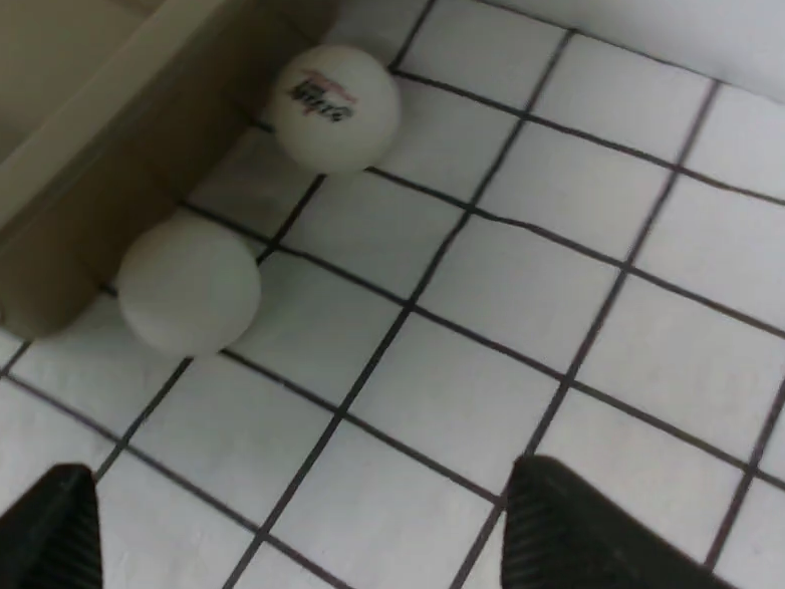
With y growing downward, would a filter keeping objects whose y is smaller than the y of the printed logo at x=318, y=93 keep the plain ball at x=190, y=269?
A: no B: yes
A
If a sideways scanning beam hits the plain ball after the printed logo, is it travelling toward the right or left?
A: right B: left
B
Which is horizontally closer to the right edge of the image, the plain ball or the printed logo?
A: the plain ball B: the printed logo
B
